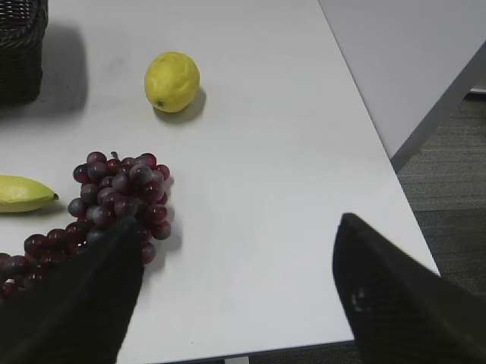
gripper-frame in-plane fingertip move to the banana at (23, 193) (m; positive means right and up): [-0.19, -0.08]
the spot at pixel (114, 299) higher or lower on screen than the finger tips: lower
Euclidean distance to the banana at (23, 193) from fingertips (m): 0.28
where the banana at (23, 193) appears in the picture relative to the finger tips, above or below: above
